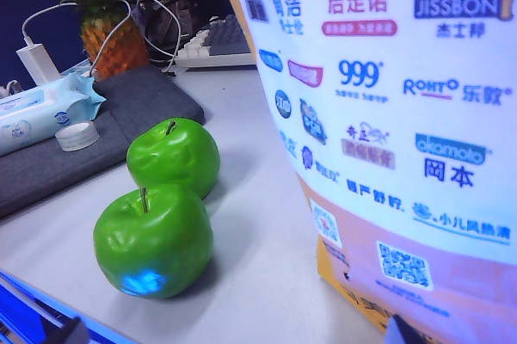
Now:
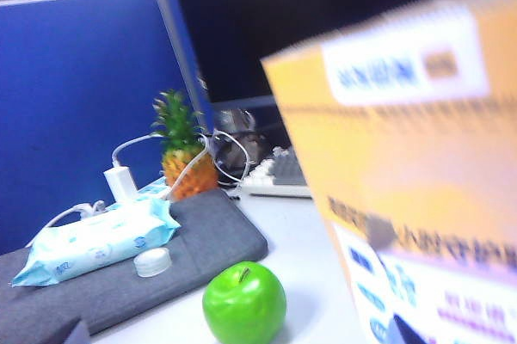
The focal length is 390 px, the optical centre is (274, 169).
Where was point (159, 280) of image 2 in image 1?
[86, 153]
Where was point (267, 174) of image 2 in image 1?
[203, 44]
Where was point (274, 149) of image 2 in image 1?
[211, 19]
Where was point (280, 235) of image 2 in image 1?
[218, 104]
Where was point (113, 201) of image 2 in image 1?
[34, 85]
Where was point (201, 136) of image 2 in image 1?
[124, 2]
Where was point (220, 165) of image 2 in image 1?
[152, 40]
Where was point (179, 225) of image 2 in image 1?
[105, 99]
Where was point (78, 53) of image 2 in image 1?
out of view
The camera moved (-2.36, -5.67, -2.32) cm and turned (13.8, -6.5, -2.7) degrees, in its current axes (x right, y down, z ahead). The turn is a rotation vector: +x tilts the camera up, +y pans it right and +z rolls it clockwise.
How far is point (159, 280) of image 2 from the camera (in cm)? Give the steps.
In image 1: (86, 153)
Lens distortion: small
Without the rotation = (86, 153) rotated by (-13.8, 6.5, 2.7) degrees = (134, 239)
Disparity in y = 239 - 280 = -41 px
Pixels from centre = 239 - 169 = 70 px
Depth = (focal length * move down - pixels from centre * move ahead) / disparity = (390 * (-5.67) - 70 * (-2.32)) / (-41) = (-2211.3 - (-162.4)) / (-41) = -2048.9 / (-41) = 50.0 cm
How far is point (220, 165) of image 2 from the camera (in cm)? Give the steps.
In image 1: (152, 40)
Lens distortion: small
Without the rotation = (152, 40) rotated by (-13.8, 6.5, 2.7) degrees = (207, 136)
Disparity in y = 136 - 165 = -29 px
Pixels from centre = 136 - 169 = -33 px
Depth = (focal length * move down - pixels from centre * move ahead) / disparity = (390 * (-5.67) - (-33) * (-2.32)) / (-29) = (-2211.3 - 76.56) / (-29) = -2287.86 / (-29) = 78.9 cm
